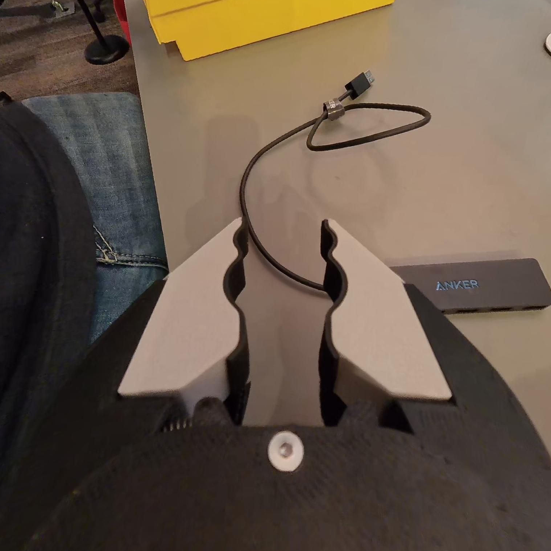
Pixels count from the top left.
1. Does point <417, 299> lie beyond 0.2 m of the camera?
no
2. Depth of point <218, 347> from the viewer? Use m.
roughly 0.074 m
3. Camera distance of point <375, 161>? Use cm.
roughly 23.7 cm
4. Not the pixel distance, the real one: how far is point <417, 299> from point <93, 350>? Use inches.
roughly 3.5 in
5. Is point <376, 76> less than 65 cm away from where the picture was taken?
yes
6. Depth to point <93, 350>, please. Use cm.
roughly 7.4 cm
